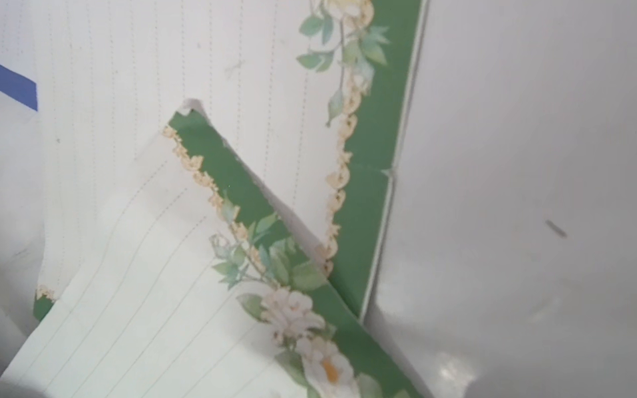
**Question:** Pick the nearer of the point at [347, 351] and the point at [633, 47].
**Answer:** point at [633, 47]

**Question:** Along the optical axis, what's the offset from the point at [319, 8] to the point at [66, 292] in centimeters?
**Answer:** 6.6

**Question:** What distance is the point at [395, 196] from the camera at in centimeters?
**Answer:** 9.5

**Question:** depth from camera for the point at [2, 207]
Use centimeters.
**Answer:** 17.6

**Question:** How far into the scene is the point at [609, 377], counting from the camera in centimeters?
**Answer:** 8.2

